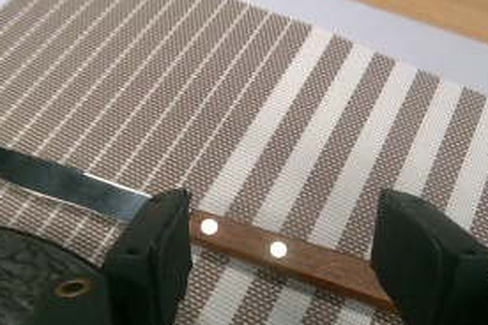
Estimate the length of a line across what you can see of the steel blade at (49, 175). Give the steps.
Actual size ≈ 1.3 cm
Edge pixels: (44, 193), (54, 163)
Size in the image = √((54 − 44)² + (193 − 163)²) = 32 px
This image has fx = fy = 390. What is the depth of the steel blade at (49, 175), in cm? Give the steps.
Distance = focal length × actual size / size in the image = 390 × 1.3 / 32 = 15.8 cm
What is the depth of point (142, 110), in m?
0.174
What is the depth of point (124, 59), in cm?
18.6
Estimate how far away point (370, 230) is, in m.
0.152
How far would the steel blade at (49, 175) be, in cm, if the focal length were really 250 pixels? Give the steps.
Distance = focal length × actual size / size in the image = 250 × 1.3 / 32 = 10.2 cm
